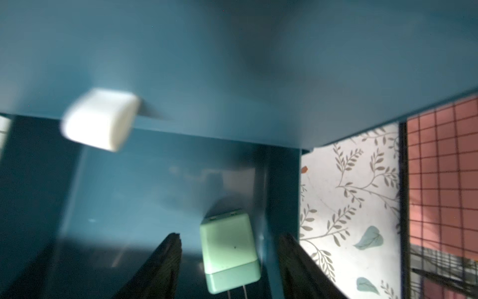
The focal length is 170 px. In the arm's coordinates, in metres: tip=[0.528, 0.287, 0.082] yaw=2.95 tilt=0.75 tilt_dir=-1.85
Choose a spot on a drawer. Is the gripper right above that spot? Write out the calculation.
Drawer: at (129, 196)
Going straight down, the gripper lands at: (231, 232)
Offset right in the picture ≈ -0.090 m
Offset up in the picture ≈ 0.024 m
Picture right, in the arm's axes = (cos(yaw), sin(yaw)) = (cos(2.95), sin(2.95)) = (-0.982, 0.190)
Picture up, in the arm's axes = (-sin(yaw), cos(yaw)) = (-0.190, -0.982)
Move = offset right × picture right + offset up × picture up = -0.090 × (-0.982, 0.190) + 0.024 × (-0.190, -0.982) = (0.084, -0.041) m
New position = tip + move = (0.528, 0.287) + (0.084, -0.041) = (0.612, 0.246) m
Length of the move = √(0.084² + (-0.041)²) = 0.093 m
Lined up (within 0.02 m)? 0.093 ≥ 0.02, so no
